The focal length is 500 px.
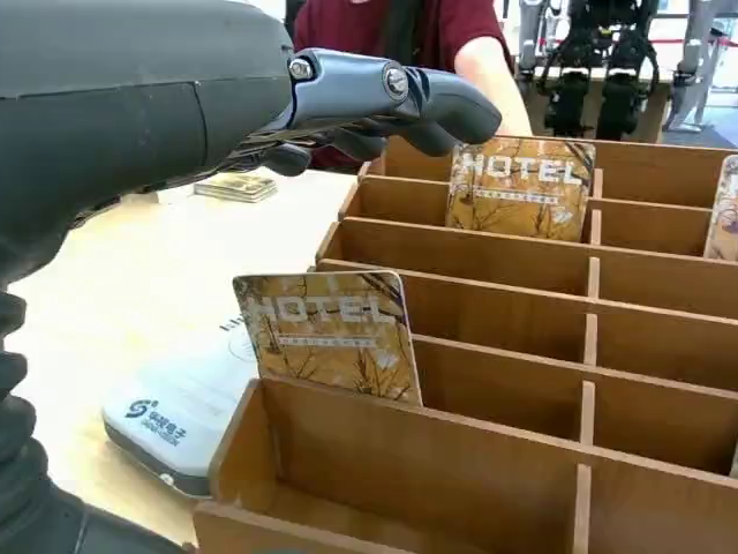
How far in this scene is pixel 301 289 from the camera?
0.148m

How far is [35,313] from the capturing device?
34.3 centimetres

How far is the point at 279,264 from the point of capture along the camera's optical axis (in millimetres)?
406

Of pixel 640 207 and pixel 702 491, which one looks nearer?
pixel 702 491

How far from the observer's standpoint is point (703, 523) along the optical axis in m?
0.127

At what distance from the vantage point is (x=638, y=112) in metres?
1.608

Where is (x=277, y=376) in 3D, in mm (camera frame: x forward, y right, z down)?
(165, -31, 33)

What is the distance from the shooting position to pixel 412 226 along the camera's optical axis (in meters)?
0.201

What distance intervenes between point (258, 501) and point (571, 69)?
183.4cm

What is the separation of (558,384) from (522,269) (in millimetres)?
53

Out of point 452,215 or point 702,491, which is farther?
point 452,215

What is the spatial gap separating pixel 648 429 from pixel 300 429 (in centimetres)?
11.1

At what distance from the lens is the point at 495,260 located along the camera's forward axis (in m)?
0.194

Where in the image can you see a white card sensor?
(175,412)

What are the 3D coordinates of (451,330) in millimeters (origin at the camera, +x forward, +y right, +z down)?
(186, 31, 20)

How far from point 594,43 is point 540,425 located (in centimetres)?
177.5

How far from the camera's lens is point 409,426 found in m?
0.150
